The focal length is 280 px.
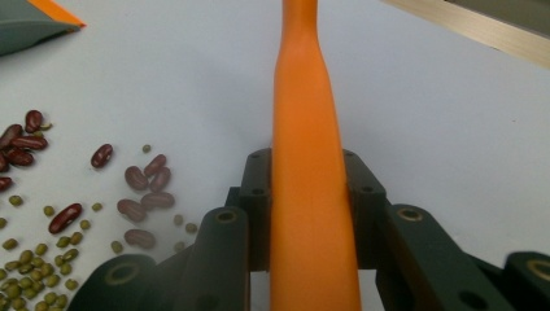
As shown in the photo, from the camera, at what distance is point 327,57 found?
21.9cm

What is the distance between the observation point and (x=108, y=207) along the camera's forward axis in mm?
140

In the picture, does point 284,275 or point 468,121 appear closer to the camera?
point 284,275

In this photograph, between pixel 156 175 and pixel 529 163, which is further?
pixel 529 163

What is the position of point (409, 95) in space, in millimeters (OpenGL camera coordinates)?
(98, 44, -203)

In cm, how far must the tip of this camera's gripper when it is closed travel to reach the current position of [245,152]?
5.9

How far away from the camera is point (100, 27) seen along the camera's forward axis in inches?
8.56

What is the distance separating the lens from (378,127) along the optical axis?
183mm

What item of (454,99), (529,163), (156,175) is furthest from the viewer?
(454,99)

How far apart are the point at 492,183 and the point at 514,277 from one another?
140mm

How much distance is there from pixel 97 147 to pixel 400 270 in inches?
6.43

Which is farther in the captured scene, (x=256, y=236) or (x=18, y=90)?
(x=18, y=90)

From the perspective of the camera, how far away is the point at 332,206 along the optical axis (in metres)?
0.078

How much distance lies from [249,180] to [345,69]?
159mm

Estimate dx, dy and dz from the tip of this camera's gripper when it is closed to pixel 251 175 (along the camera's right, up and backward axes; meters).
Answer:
(-0.016, 0.002, 0.023)

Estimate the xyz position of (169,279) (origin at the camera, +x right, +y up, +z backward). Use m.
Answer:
(-0.023, -0.027, -0.062)

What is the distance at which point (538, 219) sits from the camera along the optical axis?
0.511 ft

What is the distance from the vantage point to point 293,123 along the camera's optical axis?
0.265 ft

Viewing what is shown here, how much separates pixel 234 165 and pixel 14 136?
0.121 m

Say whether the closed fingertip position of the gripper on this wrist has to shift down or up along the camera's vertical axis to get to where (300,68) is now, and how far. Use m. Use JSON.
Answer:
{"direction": "up", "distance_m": 0.035}

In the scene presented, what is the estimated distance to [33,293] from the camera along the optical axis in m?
0.116

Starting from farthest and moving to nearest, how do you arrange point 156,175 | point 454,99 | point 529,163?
point 454,99, point 529,163, point 156,175

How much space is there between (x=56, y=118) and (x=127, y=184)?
6.9cm

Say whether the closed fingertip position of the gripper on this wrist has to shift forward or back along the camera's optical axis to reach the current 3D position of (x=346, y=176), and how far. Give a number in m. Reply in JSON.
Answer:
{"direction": "back", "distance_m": 0.028}

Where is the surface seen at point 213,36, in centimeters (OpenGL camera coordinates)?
(-4.8, 9.4, -22.2)

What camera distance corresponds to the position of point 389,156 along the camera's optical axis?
6.75 inches

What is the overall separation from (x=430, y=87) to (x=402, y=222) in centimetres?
17.9
